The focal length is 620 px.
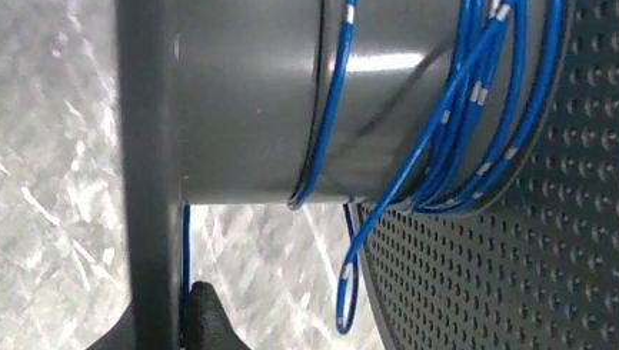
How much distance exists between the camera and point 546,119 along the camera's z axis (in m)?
0.117

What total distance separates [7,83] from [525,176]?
0.973 ft

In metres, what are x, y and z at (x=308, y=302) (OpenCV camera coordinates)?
(-0.002, 0.088, 0.427)

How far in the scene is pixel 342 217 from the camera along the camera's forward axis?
448mm

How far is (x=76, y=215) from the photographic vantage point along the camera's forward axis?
34.4 centimetres

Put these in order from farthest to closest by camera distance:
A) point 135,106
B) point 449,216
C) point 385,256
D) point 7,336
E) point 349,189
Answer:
point 7,336
point 385,256
point 449,216
point 349,189
point 135,106

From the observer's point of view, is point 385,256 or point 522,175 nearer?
point 522,175

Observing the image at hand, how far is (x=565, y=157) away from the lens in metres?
0.113

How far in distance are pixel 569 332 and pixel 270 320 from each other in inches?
12.39

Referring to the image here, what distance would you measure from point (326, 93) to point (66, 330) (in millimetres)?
286

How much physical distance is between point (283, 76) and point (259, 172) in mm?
20

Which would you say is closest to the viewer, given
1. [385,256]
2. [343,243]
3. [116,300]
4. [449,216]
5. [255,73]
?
[255,73]

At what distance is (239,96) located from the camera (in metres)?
0.107

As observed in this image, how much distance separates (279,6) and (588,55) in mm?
50

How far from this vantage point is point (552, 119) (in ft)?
0.379

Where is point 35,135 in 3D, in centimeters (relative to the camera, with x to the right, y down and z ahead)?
(-15.6, -2.3, 33.4)

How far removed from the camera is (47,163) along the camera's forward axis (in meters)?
0.337

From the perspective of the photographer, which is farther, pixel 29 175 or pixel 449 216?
pixel 29 175

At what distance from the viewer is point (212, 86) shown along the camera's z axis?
105mm

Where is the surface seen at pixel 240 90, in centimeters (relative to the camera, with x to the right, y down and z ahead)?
(-1.2, -1.4, 10.6)

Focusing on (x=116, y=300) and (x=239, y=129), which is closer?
(x=239, y=129)

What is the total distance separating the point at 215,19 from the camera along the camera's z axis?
0.334 ft
